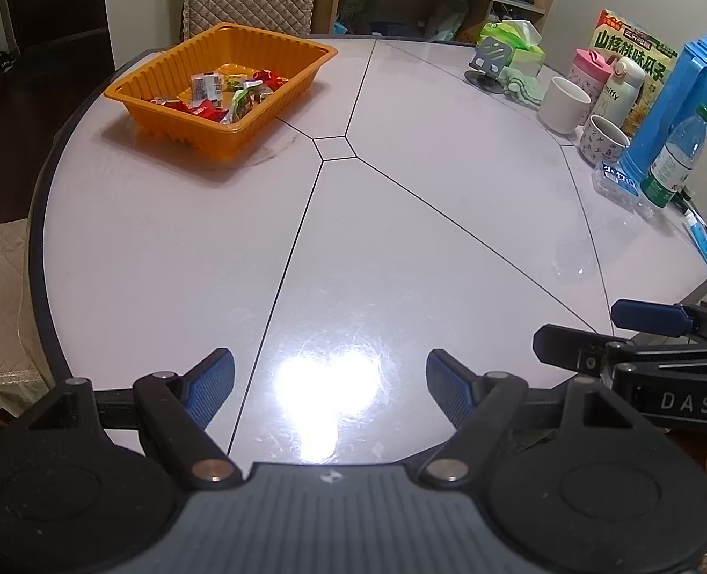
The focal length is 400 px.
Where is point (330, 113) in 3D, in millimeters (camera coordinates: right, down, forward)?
(-30, -245, 530)

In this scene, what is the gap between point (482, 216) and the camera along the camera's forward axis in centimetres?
46.6

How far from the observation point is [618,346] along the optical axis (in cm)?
13.7

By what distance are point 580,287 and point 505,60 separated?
0.46 metres

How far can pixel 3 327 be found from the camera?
0.56 metres

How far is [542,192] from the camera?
52.2 cm

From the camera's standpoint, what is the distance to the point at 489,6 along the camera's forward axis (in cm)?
112.0

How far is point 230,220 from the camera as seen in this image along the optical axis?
0.39 meters

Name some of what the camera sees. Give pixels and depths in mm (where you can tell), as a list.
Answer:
- glossy round table (394, 218): 436 mm
- ribbed orange plastic tray (169, 103)
- snacks (228, 93)

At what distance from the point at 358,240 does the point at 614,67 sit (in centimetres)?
62.0

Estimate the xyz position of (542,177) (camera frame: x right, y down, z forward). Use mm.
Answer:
(288, -160, 544)

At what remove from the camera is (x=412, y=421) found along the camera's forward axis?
1.039 feet

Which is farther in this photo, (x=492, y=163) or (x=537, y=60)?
(x=537, y=60)

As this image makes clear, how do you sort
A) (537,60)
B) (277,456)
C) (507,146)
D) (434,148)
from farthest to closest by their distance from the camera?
(537,60), (507,146), (434,148), (277,456)

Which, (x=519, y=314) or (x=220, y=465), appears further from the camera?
(x=519, y=314)

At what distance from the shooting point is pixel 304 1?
41.81 inches

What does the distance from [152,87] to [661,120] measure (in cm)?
83.5

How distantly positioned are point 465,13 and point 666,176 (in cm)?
112.0
